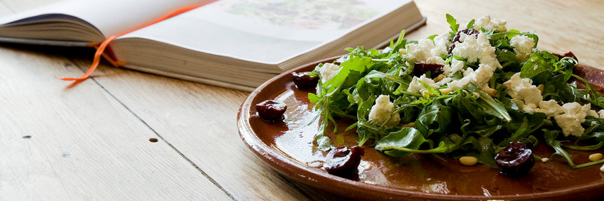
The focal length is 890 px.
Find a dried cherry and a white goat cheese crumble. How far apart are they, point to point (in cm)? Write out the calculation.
Dried cherry: at (514, 160), depth: about 50.7 cm
White goat cheese crumble: at (476, 49), depth: about 56.8 cm
Offset in the image plane: about 6.7 cm
Depth offset = 56.8 - 50.7 = 6.1 cm
Distance = sqrt(offset in the image plane^2 + depth offset^2) = sqrt(6.7^2 + 6.1^2) = 9.1 cm
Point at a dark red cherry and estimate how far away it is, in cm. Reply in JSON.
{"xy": [343, 160], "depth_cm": 52.3}
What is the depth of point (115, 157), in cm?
62.4
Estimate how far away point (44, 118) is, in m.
0.709
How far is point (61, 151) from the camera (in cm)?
64.0
